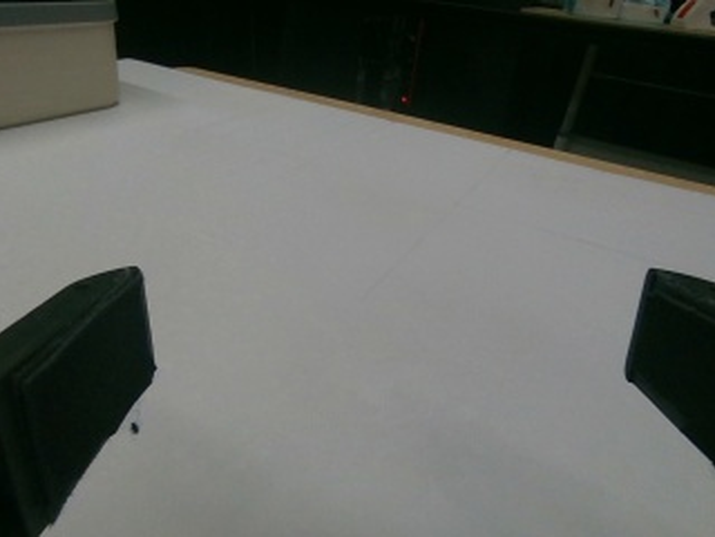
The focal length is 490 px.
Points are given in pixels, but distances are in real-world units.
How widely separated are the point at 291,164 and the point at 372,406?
0.769ft

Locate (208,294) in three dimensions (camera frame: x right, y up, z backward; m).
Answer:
(-0.069, -0.012, -0.224)

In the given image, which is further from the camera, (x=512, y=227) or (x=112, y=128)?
(x=112, y=128)

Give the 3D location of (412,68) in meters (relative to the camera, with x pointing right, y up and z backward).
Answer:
(0.218, 0.798, -1.939)

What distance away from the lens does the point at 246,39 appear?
142.0 cm

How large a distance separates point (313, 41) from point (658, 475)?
1.644m

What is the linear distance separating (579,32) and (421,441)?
1.097 m

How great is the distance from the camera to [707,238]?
1.076ft

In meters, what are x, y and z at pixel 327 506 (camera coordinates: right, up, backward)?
(-0.009, -0.072, -0.145)

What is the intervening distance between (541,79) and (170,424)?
5.330 ft

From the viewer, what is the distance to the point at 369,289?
23.9 cm

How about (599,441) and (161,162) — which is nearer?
(599,441)

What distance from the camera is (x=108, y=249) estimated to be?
0.247m

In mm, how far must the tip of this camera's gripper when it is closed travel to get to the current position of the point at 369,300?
119

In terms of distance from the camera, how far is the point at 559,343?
8.66 inches

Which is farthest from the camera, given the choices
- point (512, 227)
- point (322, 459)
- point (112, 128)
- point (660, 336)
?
point (112, 128)

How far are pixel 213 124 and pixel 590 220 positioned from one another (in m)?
0.321

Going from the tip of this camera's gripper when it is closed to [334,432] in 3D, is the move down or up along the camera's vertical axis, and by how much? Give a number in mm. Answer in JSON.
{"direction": "down", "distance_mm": 48}

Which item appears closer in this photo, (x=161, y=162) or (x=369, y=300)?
(x=369, y=300)

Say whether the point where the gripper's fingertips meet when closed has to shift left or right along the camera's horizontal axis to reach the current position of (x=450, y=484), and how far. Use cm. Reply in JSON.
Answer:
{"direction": "right", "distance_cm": 2.3}

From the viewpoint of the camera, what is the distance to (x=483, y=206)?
0.333 metres

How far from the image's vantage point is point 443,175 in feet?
1.234

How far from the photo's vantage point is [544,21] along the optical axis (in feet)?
3.367

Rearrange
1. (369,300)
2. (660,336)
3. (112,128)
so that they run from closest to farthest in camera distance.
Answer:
(660,336) < (369,300) < (112,128)

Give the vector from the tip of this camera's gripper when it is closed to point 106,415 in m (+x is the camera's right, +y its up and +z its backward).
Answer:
(-0.045, -0.014, 0.040)

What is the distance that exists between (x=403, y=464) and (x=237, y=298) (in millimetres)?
108

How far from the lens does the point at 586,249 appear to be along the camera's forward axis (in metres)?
0.296
